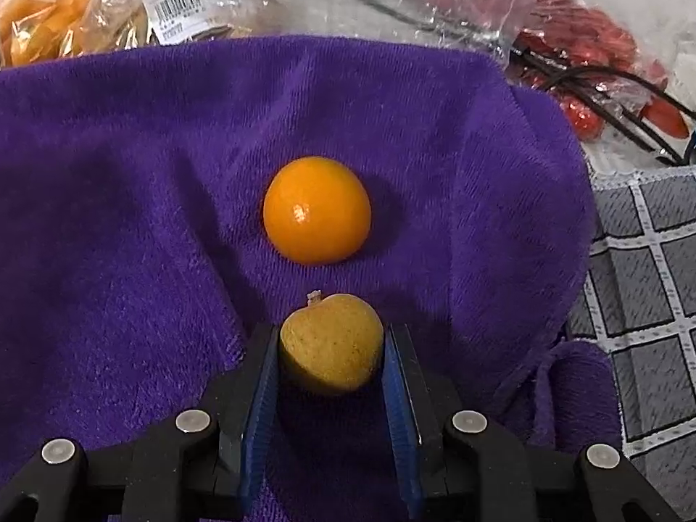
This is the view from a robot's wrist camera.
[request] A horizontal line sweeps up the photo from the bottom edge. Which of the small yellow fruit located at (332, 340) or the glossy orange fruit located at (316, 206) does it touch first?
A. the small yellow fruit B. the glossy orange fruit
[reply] A
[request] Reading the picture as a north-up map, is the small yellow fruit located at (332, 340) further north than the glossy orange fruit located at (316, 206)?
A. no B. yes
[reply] A
